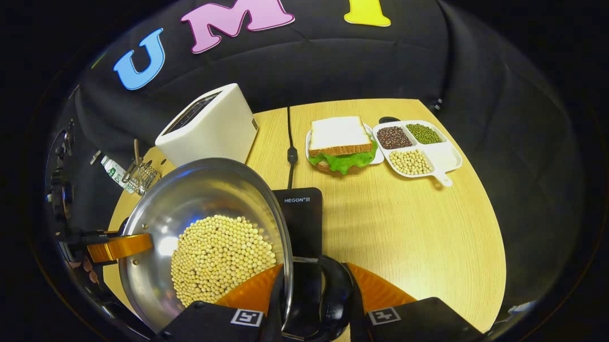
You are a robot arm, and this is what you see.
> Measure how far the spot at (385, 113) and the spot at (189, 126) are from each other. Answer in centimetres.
Looks like 42.3 centimetres.
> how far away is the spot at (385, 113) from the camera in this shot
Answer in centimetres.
Approximately 40.8 centimetres.
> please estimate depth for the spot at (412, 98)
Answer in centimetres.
The camera is 61.7 centimetres from the spot at (412, 98).
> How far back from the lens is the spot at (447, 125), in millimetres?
622 millimetres from the camera.
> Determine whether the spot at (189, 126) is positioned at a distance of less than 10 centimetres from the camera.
No.
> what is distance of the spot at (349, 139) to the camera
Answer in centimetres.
The spot at (349, 139) sits about 28.6 centimetres away.
